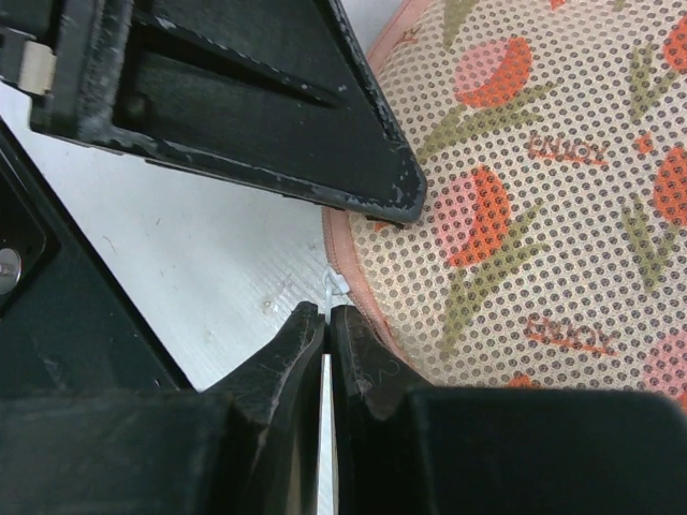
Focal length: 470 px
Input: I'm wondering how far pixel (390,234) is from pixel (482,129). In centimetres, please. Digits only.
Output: 4.3
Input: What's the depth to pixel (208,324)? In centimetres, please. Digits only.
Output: 23.9
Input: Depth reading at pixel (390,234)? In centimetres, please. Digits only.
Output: 13.8
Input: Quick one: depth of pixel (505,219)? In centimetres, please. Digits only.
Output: 13.4
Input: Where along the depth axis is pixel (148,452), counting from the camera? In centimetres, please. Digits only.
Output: 3.1
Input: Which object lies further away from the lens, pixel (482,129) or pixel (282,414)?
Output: pixel (482,129)
